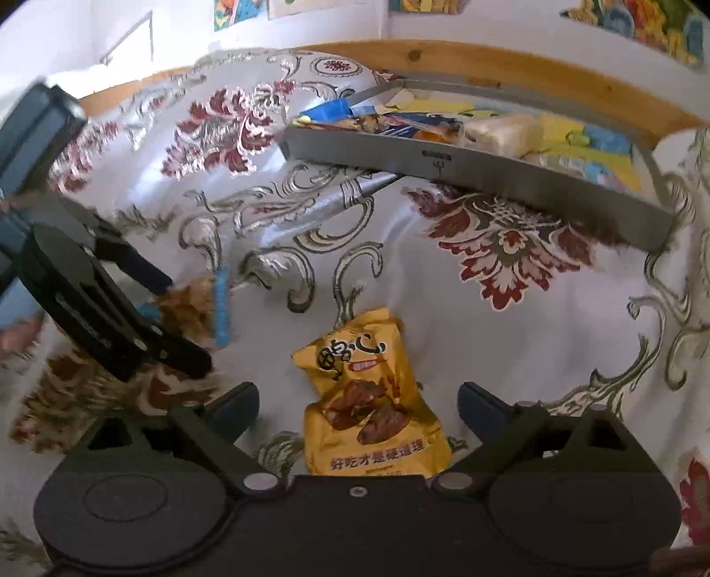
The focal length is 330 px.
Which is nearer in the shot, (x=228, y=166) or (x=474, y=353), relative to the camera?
(x=474, y=353)

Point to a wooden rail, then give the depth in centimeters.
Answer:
[443, 55], 36.9 centimeters

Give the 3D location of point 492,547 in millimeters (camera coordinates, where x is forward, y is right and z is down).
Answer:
(38, 20, 37)

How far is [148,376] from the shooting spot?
179 millimetres

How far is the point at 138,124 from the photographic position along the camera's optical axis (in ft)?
1.165

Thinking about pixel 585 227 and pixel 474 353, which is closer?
pixel 474 353

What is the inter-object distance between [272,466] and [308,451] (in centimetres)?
1.8

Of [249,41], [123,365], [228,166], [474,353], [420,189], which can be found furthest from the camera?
[249,41]

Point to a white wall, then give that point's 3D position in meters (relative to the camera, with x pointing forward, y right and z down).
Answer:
[337, 26], at (0.476, -0.043, -0.543)

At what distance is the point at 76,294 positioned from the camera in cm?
10.2

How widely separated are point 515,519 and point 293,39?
0.805 metres

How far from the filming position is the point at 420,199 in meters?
0.234

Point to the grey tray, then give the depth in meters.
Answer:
[466, 166], 0.220 meters

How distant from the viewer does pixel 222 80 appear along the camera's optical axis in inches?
14.33

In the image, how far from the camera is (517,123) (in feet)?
0.733

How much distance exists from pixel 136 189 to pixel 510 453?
387 millimetres

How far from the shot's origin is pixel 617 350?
0.437ft

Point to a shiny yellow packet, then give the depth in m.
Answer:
(368,399), 0.139 m

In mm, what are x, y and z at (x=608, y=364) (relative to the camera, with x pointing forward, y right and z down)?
(133, 128, 30)

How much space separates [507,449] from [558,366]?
103 mm

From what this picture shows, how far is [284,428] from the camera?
5.86 inches

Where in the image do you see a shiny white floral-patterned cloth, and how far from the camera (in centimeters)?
(510,320), 16.3 centimeters
